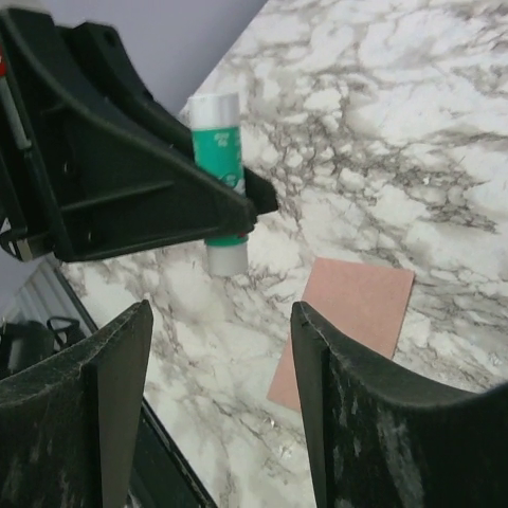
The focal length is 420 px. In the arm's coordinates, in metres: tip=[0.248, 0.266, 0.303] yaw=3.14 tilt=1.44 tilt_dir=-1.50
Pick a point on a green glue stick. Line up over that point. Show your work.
Green glue stick: at (215, 111)
Spot straight below the gripper: (396, 426)
Gap right in the picture ≈ 0.016 m (measured parallel to the ground, though from here the point appears left of the landing spot)
Gap up in the picture ≈ 0.067 m
Picture right, in the arm's axes = (cos(yaw), sin(yaw)) = (cos(3.14), sin(3.14)) = (-1.000, 0.002)
Picture up, in the arm's axes = (-sin(yaw), cos(yaw)) = (-0.002, -1.000)
Move = gap right × picture right + gap up × picture up = 0.016 × (-1.000, 0.002) + 0.067 × (-0.002, -1.000) = (-0.016, -0.067) m
New position = tip + move = (0.248, 0.266) + (-0.016, -0.067) = (0.232, 0.199) m
Length of the move = √((-0.016)² + (-0.067)²) = 0.069 m
Lined up to begin with (within 0.02 m)? 0.069 ≥ 0.02, so no
